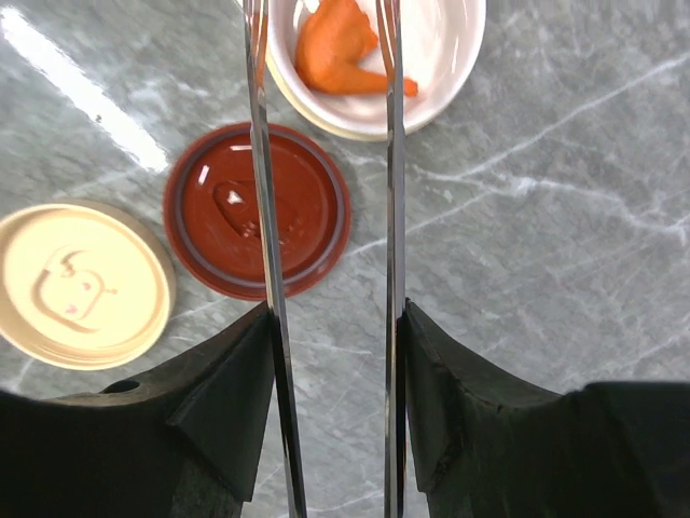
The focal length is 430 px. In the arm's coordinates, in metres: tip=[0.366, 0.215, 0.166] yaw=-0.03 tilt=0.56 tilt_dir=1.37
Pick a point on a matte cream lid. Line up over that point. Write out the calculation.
Matte cream lid: at (87, 301)
Spot straight below the gripper: (324, 217)
Gap right in the image: about -0.163 m
Gap up in the image: about -0.055 m
Image right, in the arm's axes = (cos(yaw), sin(yaw)) = (cos(-0.03), sin(-0.03)) = (1.000, -0.030)
Image up, in the arm's axes = (-sin(yaw), cos(yaw)) = (0.030, 1.000)
Move = gap right * image right + gap up * image up = -0.163 * (1.000, -0.030) + (-0.055) * (0.030, 1.000) = (-0.165, -0.050) m
Goal = tip + move = (0.366, 0.215) + (-0.165, -0.050) = (0.201, 0.165) m
Length of the move = sqrt((-0.165)^2 + (-0.050)^2) = 0.172 m
Lined up to begin with (within 0.02 m)? 0.172 >= 0.02, so no
